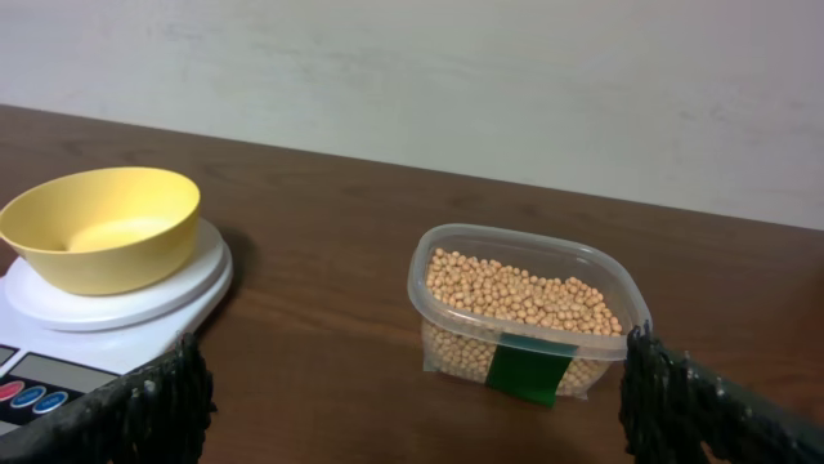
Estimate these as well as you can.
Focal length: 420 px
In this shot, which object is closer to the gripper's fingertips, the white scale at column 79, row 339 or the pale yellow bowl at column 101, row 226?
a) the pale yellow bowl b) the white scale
b)
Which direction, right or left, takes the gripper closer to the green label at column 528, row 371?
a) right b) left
a)
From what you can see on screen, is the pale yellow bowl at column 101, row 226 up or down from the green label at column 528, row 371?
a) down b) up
b)
